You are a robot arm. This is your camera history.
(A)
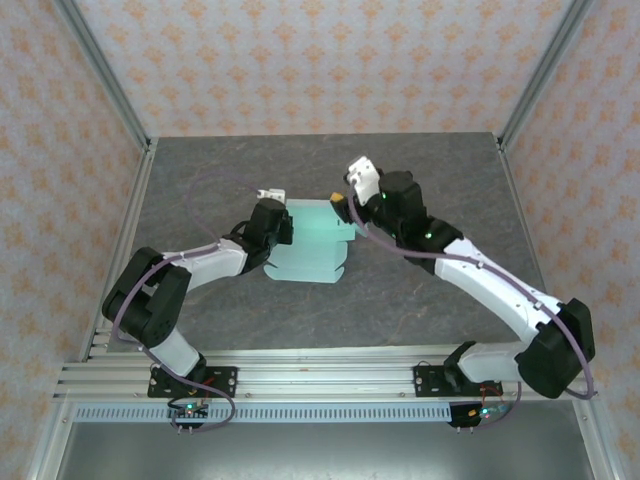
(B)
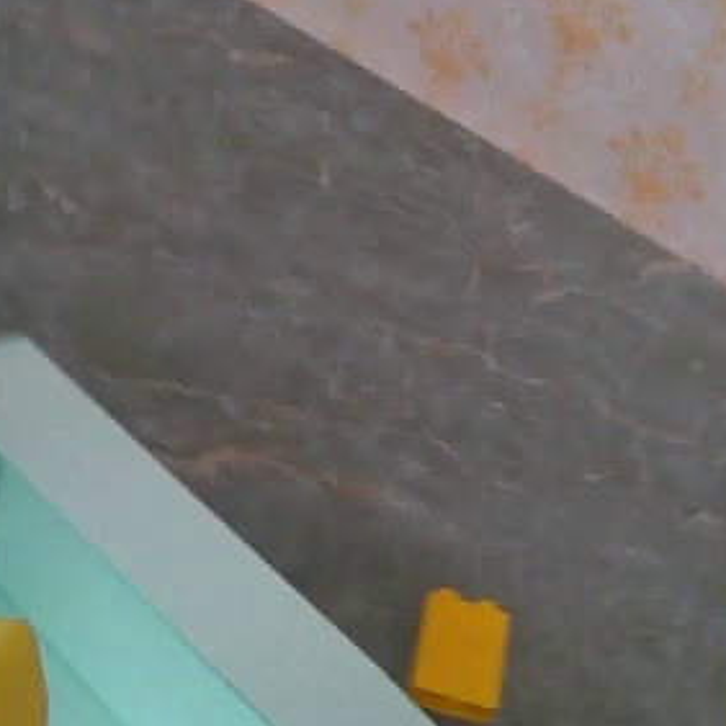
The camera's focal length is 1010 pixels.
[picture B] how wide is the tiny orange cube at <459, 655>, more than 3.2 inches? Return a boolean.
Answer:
False
